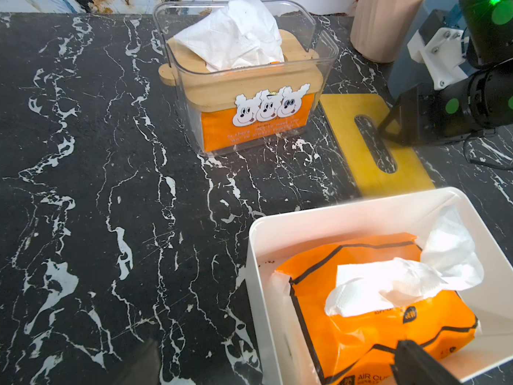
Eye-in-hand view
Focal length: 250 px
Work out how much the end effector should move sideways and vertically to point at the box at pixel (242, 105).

left 4.0 cm and up 6.7 cm

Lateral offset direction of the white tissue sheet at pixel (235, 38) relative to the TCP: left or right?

left

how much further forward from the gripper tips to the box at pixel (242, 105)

around 22.0 cm

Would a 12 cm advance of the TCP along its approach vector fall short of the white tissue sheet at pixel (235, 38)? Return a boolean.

true

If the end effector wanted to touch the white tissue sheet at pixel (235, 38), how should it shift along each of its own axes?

left 4.5 cm, up 12.5 cm and forward 23.7 cm

